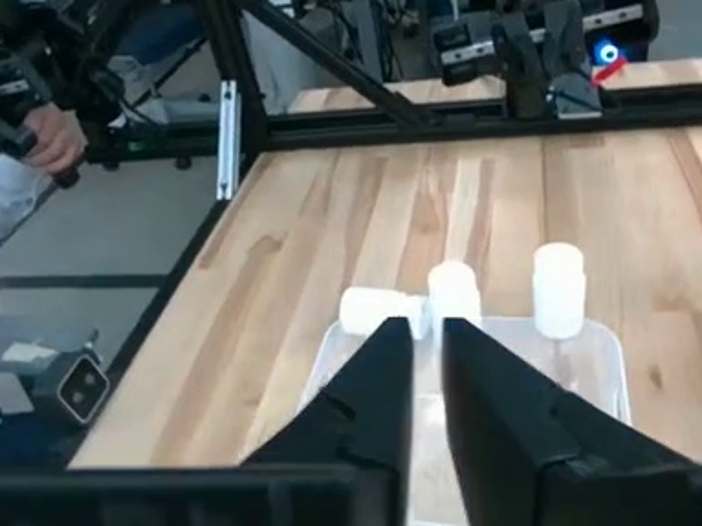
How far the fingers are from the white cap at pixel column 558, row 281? approx. 36.2 centimeters
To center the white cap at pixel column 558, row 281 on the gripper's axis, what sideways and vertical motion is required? 12.2 centimeters to the right / 12.6 centimeters down
